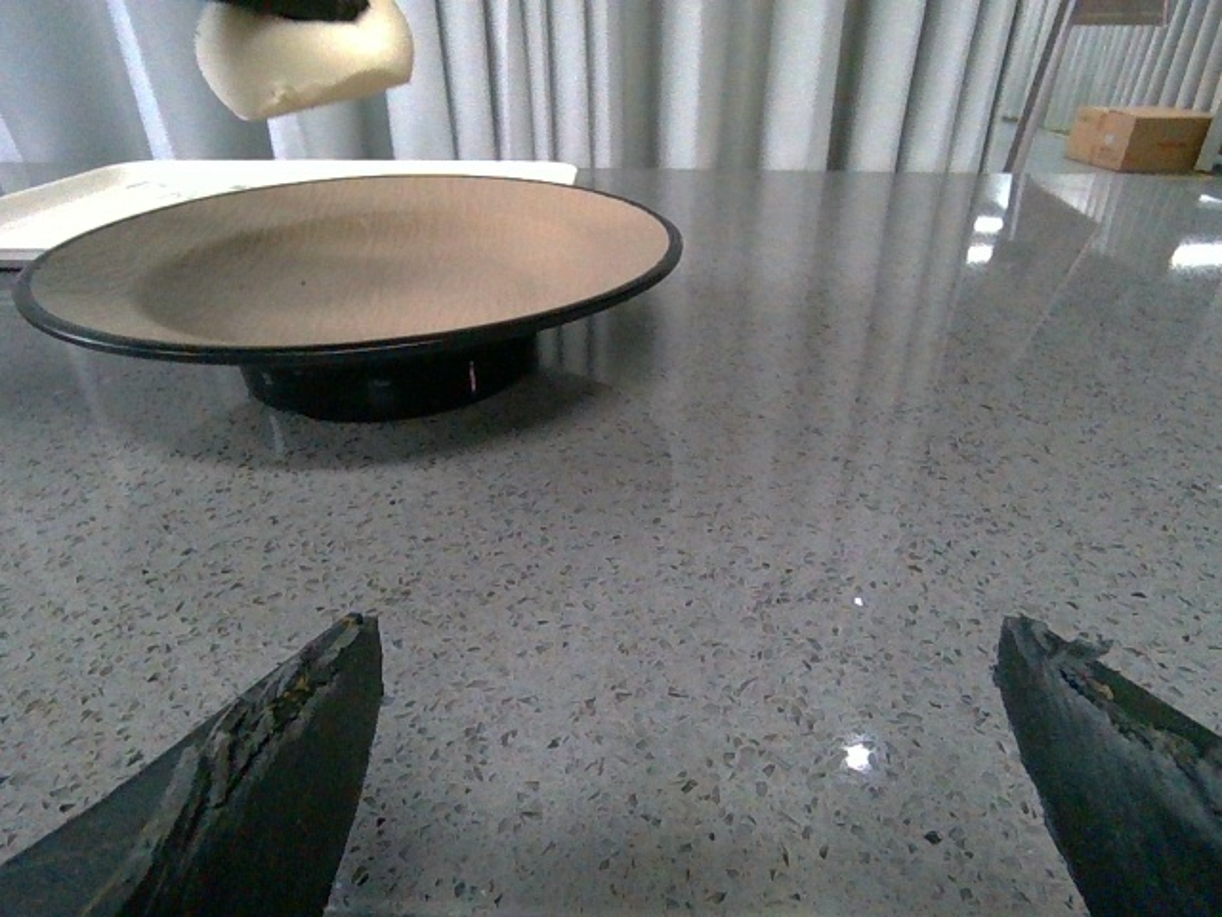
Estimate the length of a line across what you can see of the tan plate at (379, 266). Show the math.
Real size ≈ 20.6 cm
Opposite edges: (17, 292), (680, 244)
Size in pixels = √((680 - 17)² + (292 - 244)²) = 665 px
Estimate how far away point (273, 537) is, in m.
0.196
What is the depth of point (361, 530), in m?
0.199
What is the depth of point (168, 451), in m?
0.236
